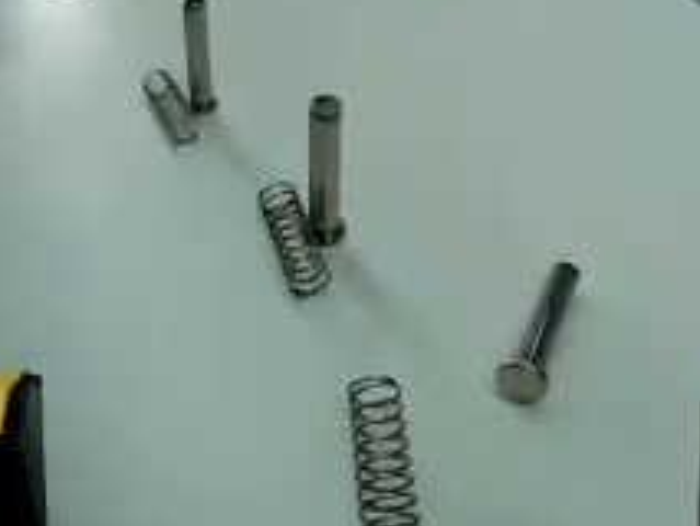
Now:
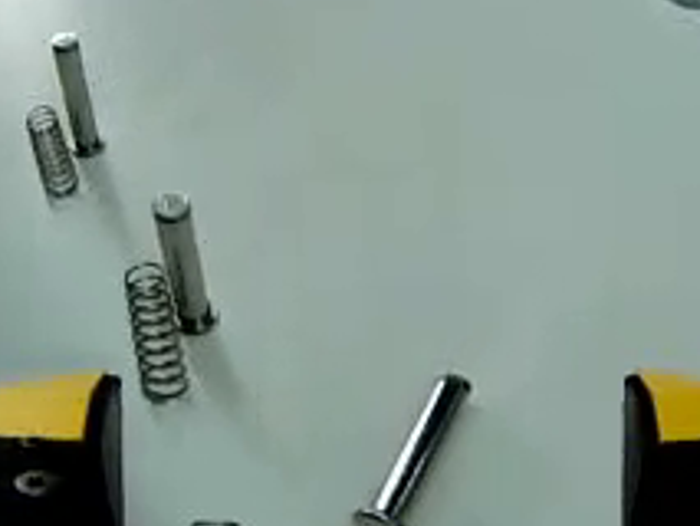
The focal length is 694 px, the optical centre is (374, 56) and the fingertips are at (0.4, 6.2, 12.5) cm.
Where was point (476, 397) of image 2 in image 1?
[583, 288]
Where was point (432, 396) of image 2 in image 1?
[551, 278]
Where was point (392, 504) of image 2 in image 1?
[530, 355]
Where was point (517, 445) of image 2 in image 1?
[618, 338]
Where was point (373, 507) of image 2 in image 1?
[516, 359]
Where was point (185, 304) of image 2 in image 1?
[320, 217]
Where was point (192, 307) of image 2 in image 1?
[326, 220]
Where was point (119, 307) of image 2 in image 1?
[254, 227]
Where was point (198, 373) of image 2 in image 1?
[335, 272]
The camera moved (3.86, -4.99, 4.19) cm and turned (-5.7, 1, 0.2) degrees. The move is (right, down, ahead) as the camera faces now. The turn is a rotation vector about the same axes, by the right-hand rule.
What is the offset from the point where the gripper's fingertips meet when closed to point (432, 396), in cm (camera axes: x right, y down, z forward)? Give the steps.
Match in image 1: (551, 278)
Lens distortion: too large to triangulate
Depth ≈ 19.4 cm
Right of the camera ≈ 1.8 cm
Down from the camera ≈ 10.4 cm
From the fingertips = (right, down, depth) - fingertips = (1.8, 10.4, 19.4) - (0.4, 6.2, 12.5) = (1.4, 4.2, 6.9) cm
Between the fingers? no
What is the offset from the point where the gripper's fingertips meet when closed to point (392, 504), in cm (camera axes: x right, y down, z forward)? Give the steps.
Match in image 1: (530, 355)
Lens distortion: too large to triangulate
Depth ≈ 16.0 cm
Right of the camera ≈ 0.5 cm
Down from the camera ≈ 12.1 cm
From the fingertips = (right, down, depth) - fingertips = (0.5, 12.1, 16.0) - (0.4, 6.2, 12.5) = (0.1, 5.9, 3.5) cm
Between the fingers? no
